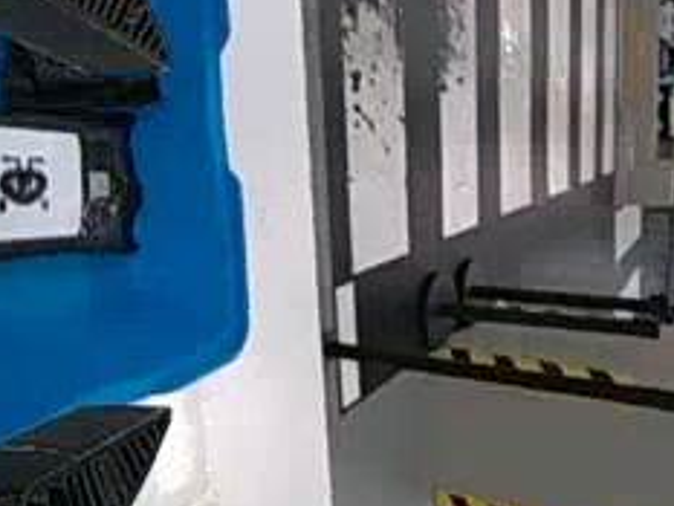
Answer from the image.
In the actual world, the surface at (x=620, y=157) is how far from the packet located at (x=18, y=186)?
6746mm

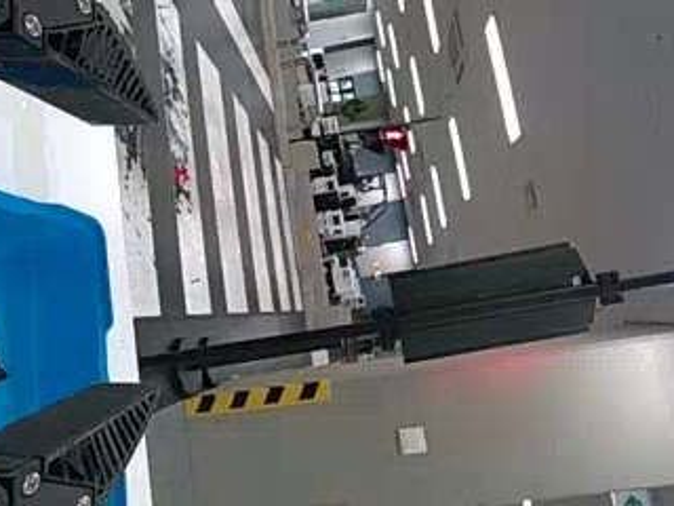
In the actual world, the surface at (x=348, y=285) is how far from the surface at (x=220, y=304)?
6356mm

